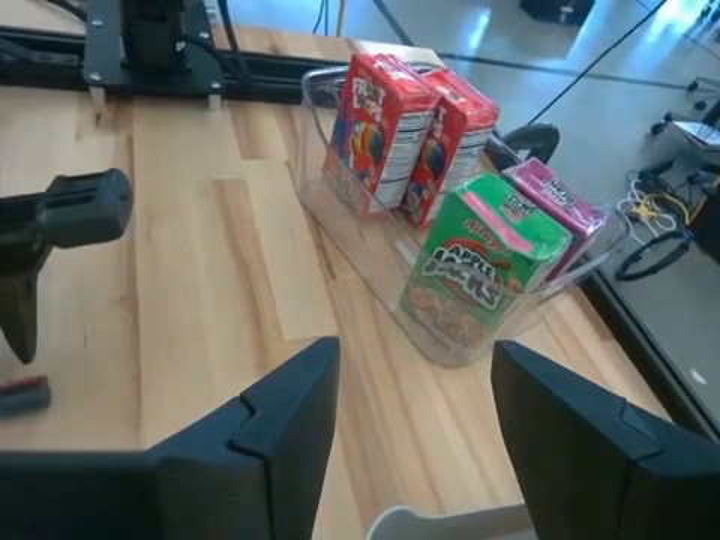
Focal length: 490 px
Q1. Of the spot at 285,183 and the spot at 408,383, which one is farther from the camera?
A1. My answer is the spot at 285,183.

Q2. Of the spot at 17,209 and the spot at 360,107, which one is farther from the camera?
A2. My answer is the spot at 360,107.

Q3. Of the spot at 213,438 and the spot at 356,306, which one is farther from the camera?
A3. My answer is the spot at 356,306.

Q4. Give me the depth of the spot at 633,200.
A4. Depth: 229.4 cm.

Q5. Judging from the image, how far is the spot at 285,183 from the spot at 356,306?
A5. That's roughly 15.0 cm.

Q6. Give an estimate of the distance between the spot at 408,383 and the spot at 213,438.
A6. Straight line: 29.7 cm.

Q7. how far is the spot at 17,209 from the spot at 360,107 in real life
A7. The distance is about 25.6 cm.

